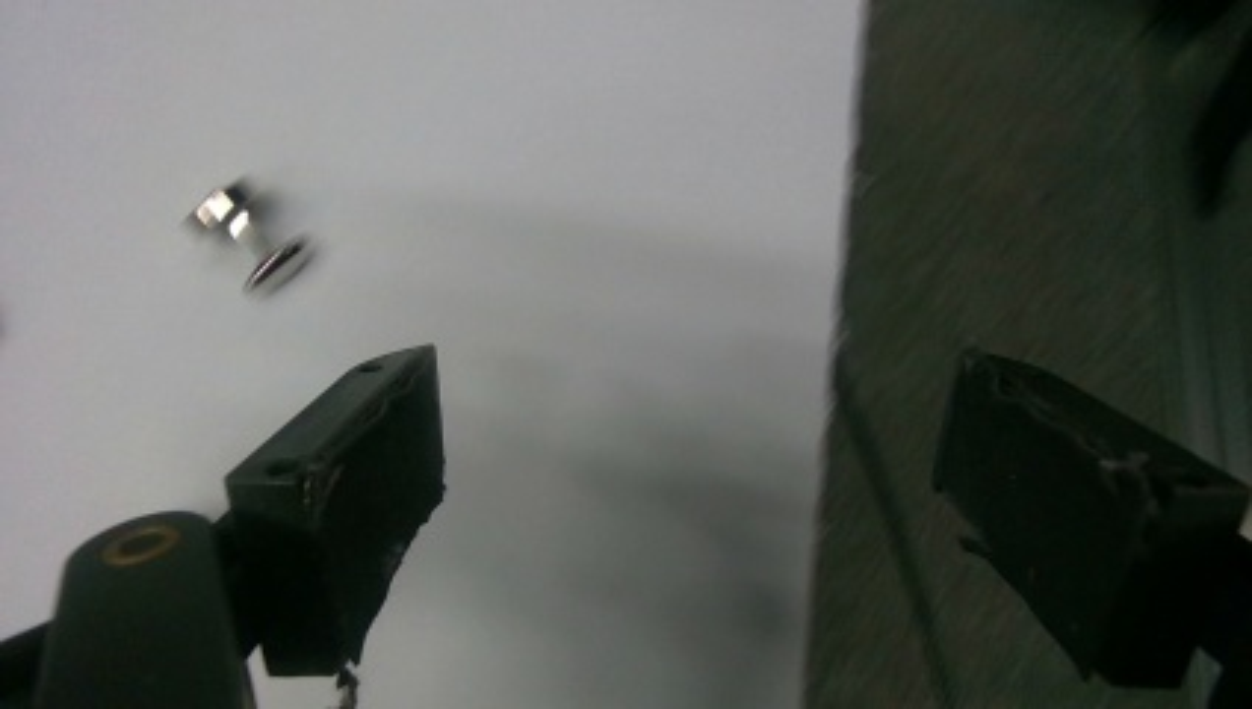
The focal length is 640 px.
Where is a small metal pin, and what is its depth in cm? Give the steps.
Position in the image: (219, 217)
Opposite edges: (206, 197), (288, 279)
Apparent span = √((288 − 206)² + (279 − 197)²) = 116 px
True span ≈ 3.1 cm
Depth = focal length × true span / apparent span = 640 × 3.1 / 116 = 17.1 cm
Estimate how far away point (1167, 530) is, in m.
0.06
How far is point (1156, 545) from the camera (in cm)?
6.1
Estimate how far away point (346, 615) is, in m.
0.07
